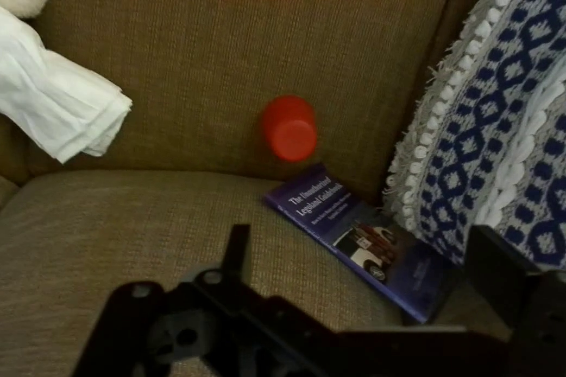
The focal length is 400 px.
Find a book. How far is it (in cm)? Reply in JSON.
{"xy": [397, 263], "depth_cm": 47.8}
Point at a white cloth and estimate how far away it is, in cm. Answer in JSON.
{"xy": [62, 102], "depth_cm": 47.6}
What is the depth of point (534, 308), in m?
0.095
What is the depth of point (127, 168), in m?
0.570
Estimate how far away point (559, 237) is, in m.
0.324
